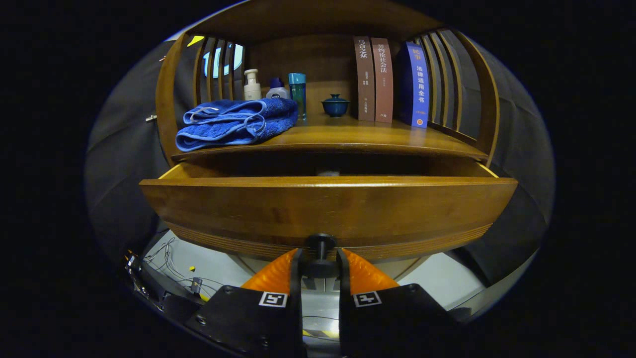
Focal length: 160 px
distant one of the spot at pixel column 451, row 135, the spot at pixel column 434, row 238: spot at pixel column 451, row 135
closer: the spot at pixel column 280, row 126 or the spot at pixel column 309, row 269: spot at pixel column 309, row 269
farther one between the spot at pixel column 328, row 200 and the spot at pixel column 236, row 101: spot at pixel column 236, row 101
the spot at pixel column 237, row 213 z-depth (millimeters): 123
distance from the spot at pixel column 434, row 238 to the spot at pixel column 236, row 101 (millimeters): 416
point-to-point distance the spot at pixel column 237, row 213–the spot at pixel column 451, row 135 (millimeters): 392
